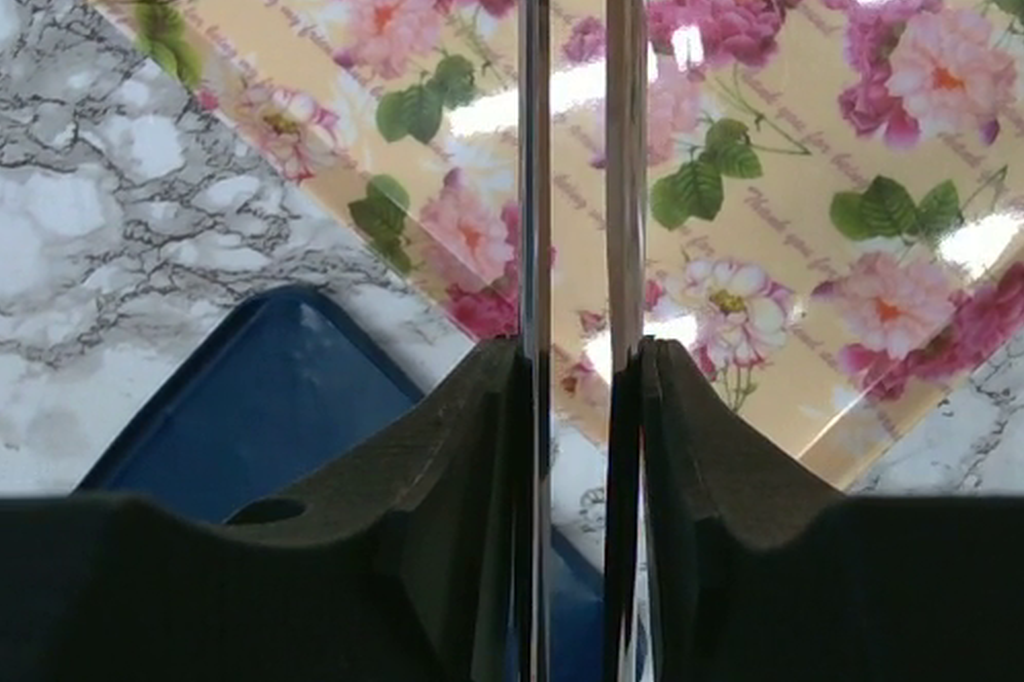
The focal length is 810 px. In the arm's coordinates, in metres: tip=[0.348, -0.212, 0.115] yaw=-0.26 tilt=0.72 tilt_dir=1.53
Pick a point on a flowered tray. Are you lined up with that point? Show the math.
Flowered tray: at (957, 13)
Spot straight below the gripper: (656, 261)
Offset right in the picture: about 0.080 m
Offset up in the picture: about 0.069 m
Picture right, in the arm's axes = (cos(yaw), sin(yaw)) = (cos(-0.26), sin(-0.26)) = (0.966, -0.257)
Picture up, in the arm's axes = (-sin(yaw), cos(yaw)) = (0.257, 0.966)
Move = offset right * picture right + offset up * picture up = 0.080 * (0.966, -0.257) + 0.069 * (0.257, 0.966) = (0.095, 0.046) m
Target = tip + move = (0.348, -0.212) + (0.095, 0.046) = (0.443, -0.166) m
Distance to move = sqrt(0.095^2 + 0.046^2) = 0.106 m
Lined up (within 0.02 m)? 0.106 >= 0.02, so no
